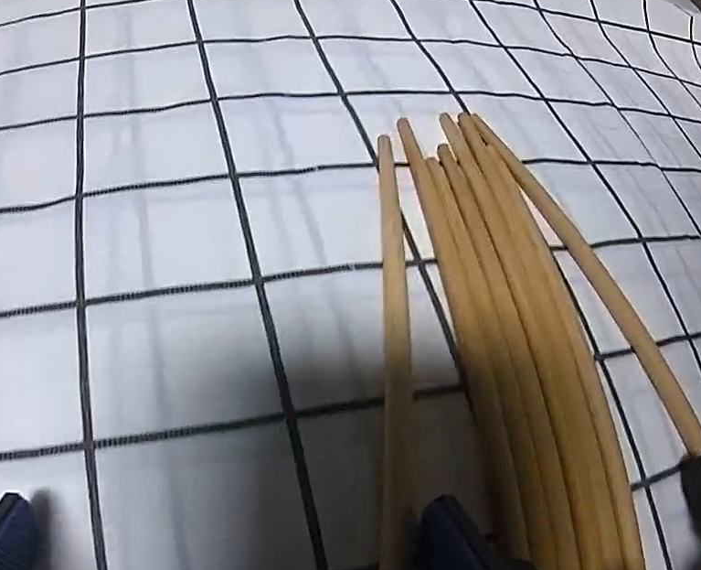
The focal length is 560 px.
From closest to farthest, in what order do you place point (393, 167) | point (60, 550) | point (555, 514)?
point (60, 550)
point (555, 514)
point (393, 167)

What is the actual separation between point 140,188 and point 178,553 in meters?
0.10

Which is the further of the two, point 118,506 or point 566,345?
point 566,345

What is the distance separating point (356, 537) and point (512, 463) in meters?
0.04

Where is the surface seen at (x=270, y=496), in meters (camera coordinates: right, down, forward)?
(-0.016, 0.046, 0.115)

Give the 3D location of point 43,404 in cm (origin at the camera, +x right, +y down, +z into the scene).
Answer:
(-7.1, 2.7, 11.4)

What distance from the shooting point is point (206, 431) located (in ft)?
0.39

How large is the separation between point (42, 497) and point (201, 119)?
5.08 inches

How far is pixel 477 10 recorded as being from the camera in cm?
25.9

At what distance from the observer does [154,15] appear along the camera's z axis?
0.688ft

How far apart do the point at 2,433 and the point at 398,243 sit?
0.385 feet

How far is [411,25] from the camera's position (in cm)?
23.9

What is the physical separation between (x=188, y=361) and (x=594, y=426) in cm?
10.8

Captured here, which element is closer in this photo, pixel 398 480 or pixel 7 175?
pixel 398 480

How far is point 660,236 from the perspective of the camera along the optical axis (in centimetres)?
19.4

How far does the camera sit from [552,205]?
18.3cm

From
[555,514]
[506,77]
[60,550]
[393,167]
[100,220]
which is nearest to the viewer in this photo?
[60,550]

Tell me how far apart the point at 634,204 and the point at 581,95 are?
0.07 metres

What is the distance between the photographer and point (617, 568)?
0.381ft

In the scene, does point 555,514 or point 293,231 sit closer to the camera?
point 555,514

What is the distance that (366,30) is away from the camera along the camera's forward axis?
0.23m

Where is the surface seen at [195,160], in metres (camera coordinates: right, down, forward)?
(-0.047, -0.039, 0.167)

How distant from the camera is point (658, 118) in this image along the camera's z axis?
0.25m
